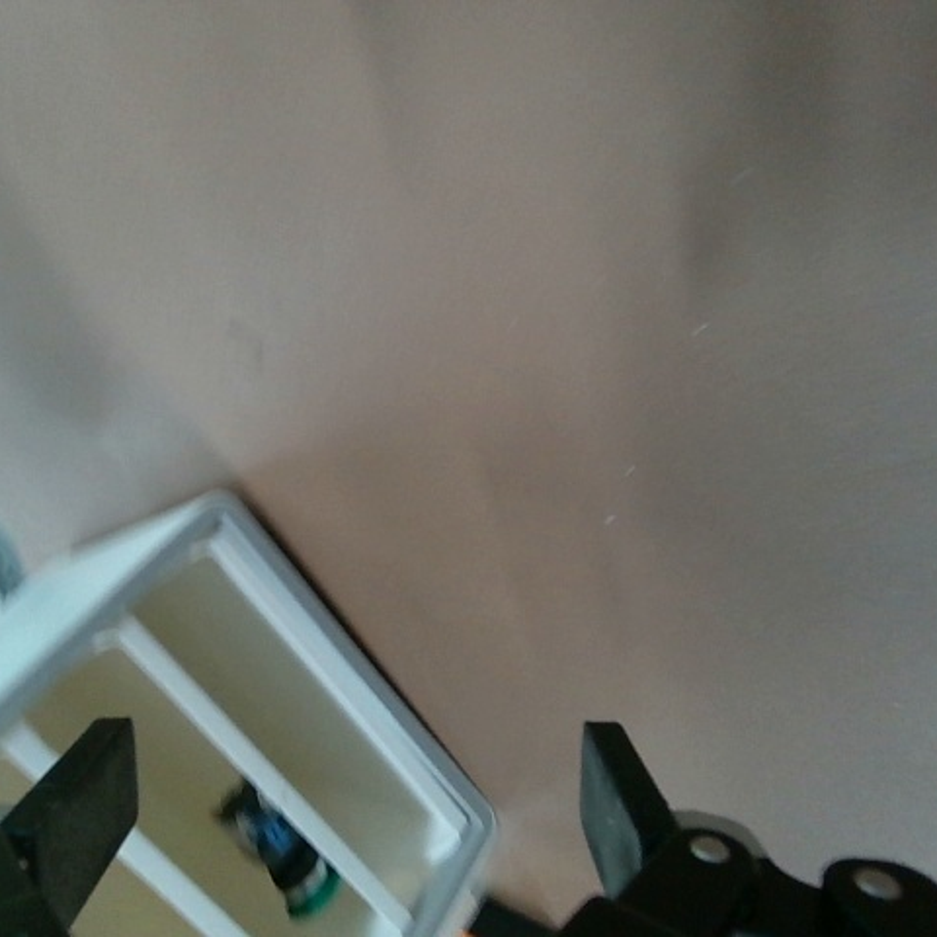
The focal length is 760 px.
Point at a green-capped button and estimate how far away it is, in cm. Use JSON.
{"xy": [284, 863], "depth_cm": 42.1}
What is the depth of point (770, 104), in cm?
17.0
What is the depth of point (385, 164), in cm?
24.0
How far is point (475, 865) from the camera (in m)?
0.473
